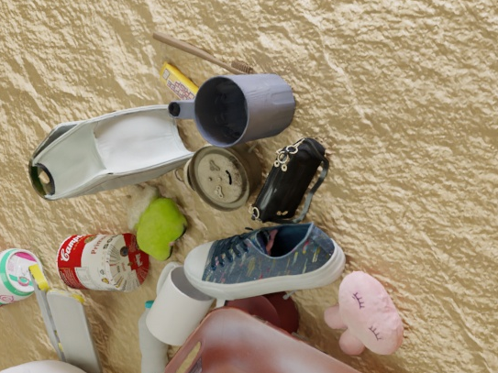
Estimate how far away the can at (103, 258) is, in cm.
127.8
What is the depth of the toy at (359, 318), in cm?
103.2
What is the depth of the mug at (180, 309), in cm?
121.4
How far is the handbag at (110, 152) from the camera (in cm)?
113.0
